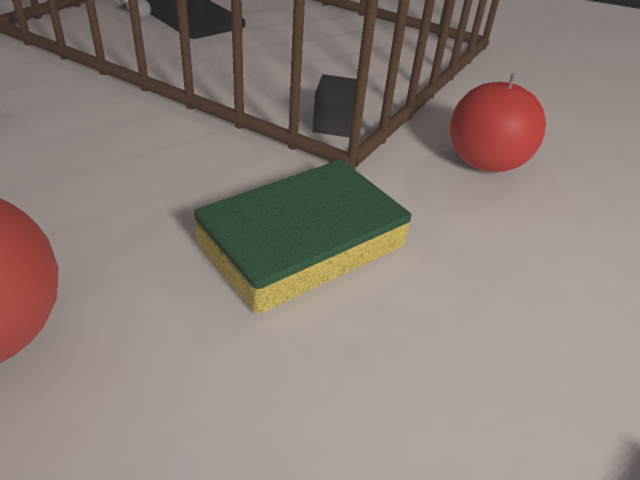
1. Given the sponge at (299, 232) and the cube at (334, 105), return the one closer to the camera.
That would be the sponge.
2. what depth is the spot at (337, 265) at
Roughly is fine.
The depth is 12 inches.
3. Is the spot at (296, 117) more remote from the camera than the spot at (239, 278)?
Yes.
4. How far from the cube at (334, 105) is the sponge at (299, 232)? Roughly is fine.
6 inches
